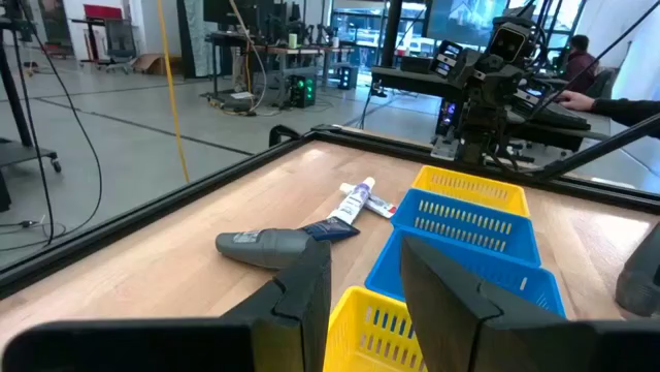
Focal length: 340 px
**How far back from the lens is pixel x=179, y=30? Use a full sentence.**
The camera is separated from pixel x=179, y=30 by 5.64 metres.

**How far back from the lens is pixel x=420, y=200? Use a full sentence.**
The camera is separated from pixel x=420, y=200 by 0.47 metres.

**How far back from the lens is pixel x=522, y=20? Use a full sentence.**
The camera is separated from pixel x=522, y=20 by 0.52 metres.

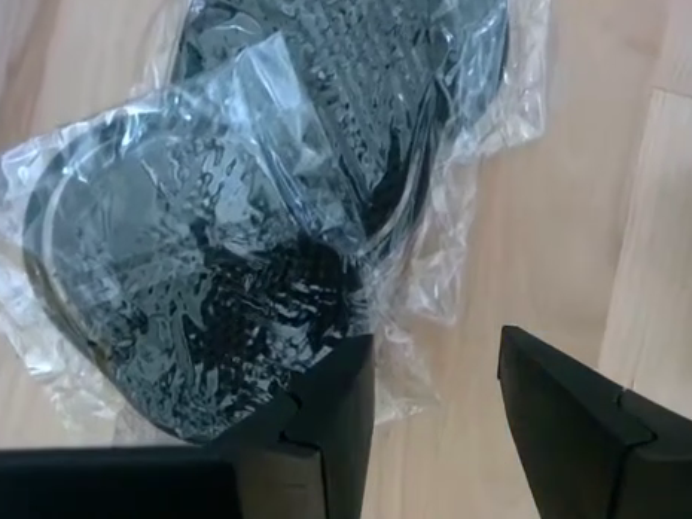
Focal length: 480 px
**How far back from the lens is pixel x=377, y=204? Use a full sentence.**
The camera is separated from pixel x=377, y=204 by 0.13 metres.

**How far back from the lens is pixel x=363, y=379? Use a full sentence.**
The camera is separated from pixel x=363, y=379 by 0.09 metres.

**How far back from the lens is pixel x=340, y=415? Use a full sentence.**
The camera is separated from pixel x=340, y=415 by 0.07 metres.

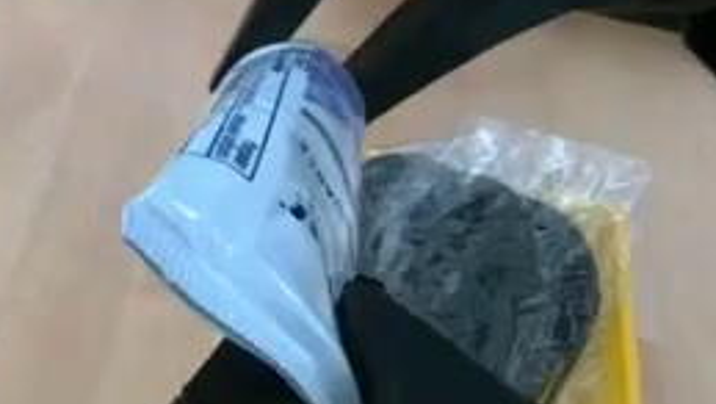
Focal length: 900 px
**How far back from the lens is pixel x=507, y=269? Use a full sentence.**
The camera is separated from pixel x=507, y=269 by 0.34 metres.

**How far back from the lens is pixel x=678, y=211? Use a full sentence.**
The camera is separated from pixel x=678, y=211 by 0.47 metres.

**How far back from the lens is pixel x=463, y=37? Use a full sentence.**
The camera is separated from pixel x=463, y=37 by 0.16 metres.

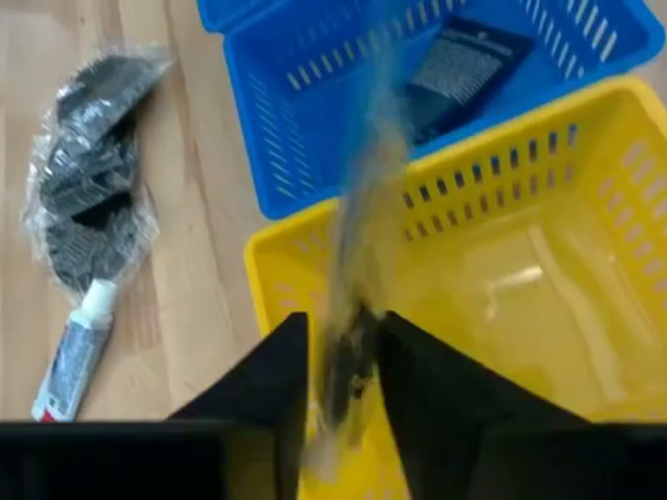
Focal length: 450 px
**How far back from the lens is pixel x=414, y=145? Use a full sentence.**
The camera is separated from pixel x=414, y=145 by 0.21 metres.

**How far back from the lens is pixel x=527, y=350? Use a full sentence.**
The camera is separated from pixel x=527, y=350 by 0.19 metres.

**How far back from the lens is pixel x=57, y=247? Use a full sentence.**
The camera is separated from pixel x=57, y=247 by 0.30 metres.

